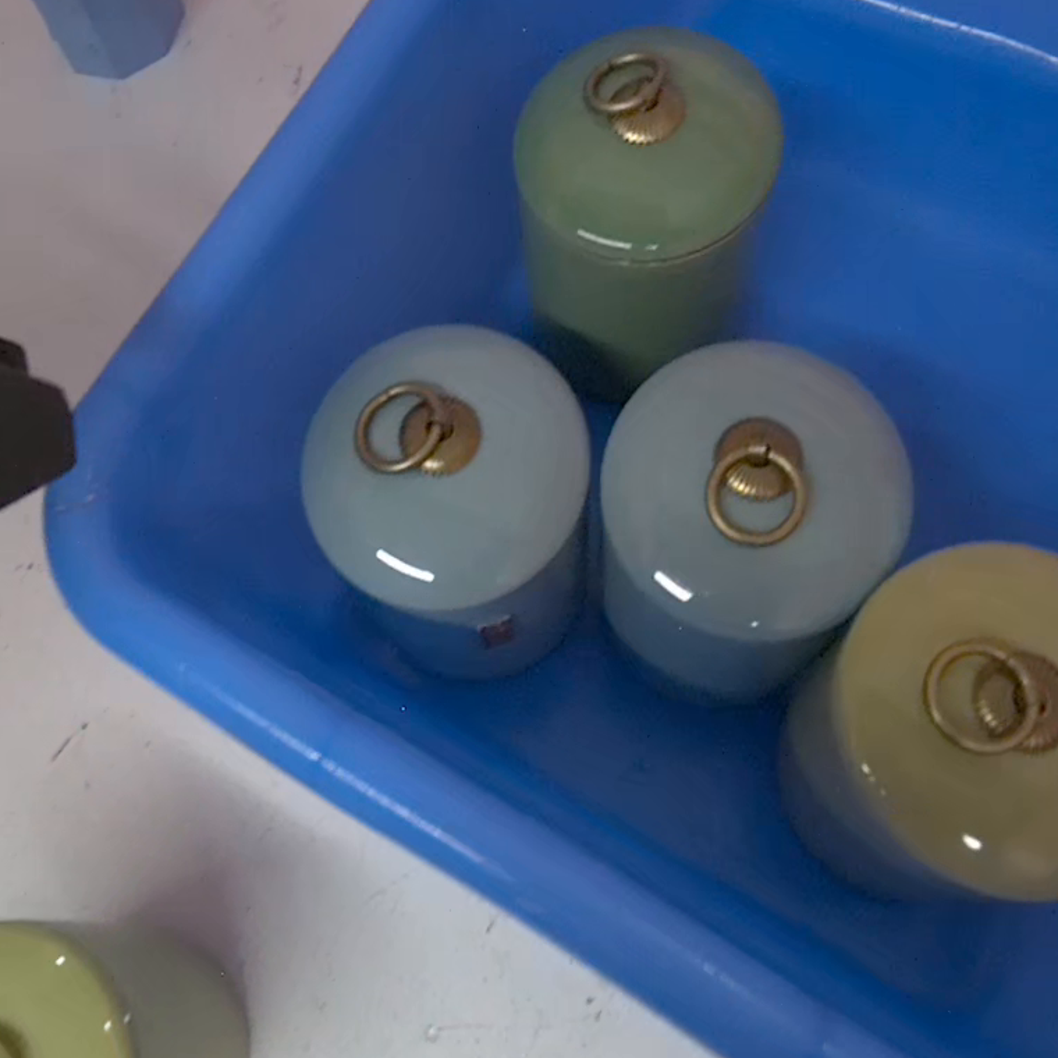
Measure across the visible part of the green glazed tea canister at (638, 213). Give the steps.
Actual span ≈ 7.3 cm
Edge pixels: (523, 227), (767, 198)
Span in the image = √((767 - 523)² + (227 - 198)²) = 246 px
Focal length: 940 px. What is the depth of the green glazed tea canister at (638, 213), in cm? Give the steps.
Distance = focal length × actual span / span in the image = 940 × 7.3 / 246 = 27.9 cm
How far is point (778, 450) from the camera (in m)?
0.239
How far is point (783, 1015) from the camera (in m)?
0.180
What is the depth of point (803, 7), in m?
0.401
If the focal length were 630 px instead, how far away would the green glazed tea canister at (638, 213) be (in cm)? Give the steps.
Distance = focal length × actual span / span in the image = 630 × 7.3 / 246 = 18.7 cm
